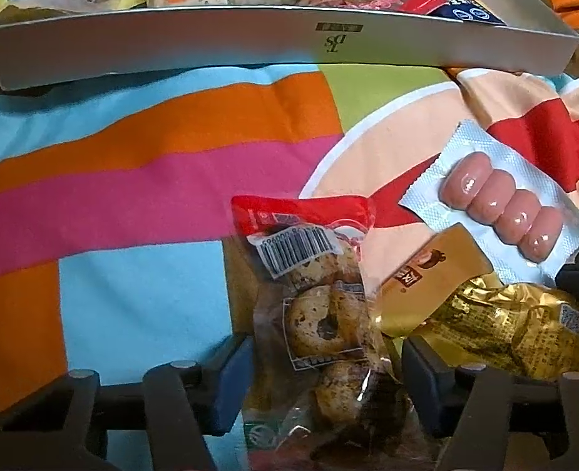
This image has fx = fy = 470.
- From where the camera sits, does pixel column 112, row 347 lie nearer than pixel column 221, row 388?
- No
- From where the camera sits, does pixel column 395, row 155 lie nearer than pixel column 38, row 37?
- No
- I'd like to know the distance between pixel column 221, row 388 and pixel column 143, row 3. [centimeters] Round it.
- Approximately 24 centimetres
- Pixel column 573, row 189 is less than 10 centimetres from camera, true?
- No
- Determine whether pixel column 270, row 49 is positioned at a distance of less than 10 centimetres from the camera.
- No
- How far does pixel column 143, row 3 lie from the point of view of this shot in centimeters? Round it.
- Approximately 25 centimetres
